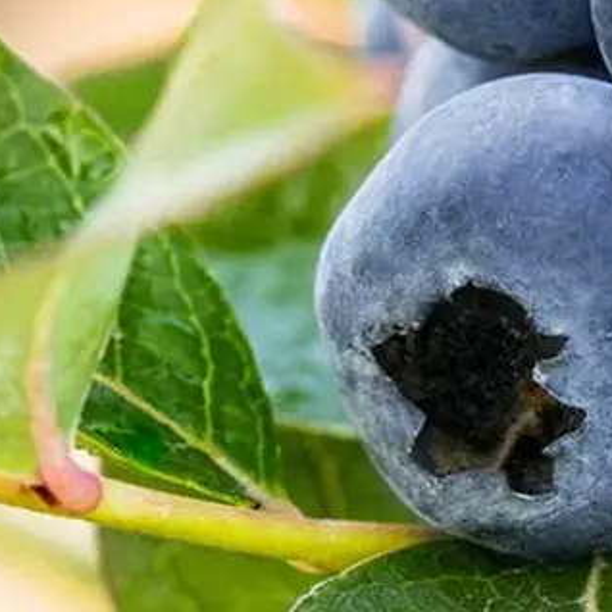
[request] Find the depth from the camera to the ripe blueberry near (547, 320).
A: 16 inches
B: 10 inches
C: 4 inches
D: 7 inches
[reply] C
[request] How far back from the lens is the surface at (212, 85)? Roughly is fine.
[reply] 4 inches
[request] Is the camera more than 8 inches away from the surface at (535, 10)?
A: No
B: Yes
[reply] A
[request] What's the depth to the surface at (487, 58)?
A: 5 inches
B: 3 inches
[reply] A
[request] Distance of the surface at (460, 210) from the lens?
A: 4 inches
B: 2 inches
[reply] A
